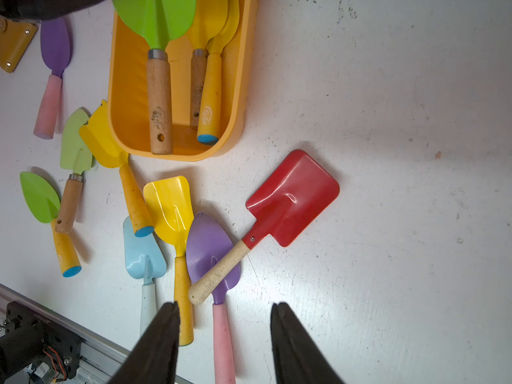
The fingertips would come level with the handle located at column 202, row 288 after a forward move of 4.6 inches.
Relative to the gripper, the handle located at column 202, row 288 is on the left.
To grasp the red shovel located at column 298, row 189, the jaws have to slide right.
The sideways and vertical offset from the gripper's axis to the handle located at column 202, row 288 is 1.3 inches left and 4.7 inches down.
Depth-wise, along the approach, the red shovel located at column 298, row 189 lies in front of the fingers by 6.1 inches.
